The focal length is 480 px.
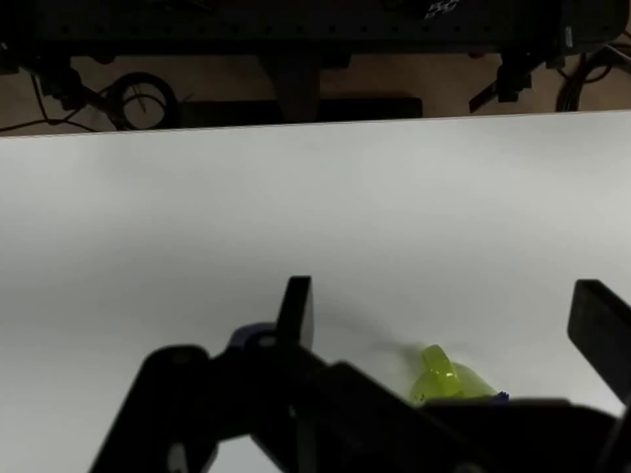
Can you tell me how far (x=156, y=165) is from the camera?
49.8 cm

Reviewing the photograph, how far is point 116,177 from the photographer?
1.637ft

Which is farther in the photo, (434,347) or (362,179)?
(362,179)

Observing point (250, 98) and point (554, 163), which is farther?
point (250, 98)

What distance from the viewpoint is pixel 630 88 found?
127.4 cm

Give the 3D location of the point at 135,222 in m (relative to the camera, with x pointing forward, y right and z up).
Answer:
(0.500, -0.180, 0.014)

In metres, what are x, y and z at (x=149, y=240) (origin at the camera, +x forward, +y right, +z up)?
(0.501, -0.166, -0.004)

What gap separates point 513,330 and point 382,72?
940 millimetres

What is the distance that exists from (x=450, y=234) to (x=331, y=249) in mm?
127

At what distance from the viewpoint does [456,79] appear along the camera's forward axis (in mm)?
1283

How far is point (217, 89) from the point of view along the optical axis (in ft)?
4.00

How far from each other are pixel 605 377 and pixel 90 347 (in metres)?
0.49

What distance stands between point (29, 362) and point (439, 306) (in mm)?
421

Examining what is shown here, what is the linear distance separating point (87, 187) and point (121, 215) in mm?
43

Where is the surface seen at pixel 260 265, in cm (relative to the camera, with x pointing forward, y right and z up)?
(50.3, -5.6, -3.0)

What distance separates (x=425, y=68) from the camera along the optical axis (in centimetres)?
128.1

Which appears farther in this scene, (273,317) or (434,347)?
(273,317)

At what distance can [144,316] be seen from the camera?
19.87 inches

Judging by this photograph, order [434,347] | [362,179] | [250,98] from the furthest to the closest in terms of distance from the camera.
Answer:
[250,98] > [362,179] > [434,347]

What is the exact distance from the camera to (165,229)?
0.50 m

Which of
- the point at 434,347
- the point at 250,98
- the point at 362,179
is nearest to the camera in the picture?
the point at 434,347

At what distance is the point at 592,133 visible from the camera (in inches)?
19.70

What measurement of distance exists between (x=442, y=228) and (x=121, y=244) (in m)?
0.33
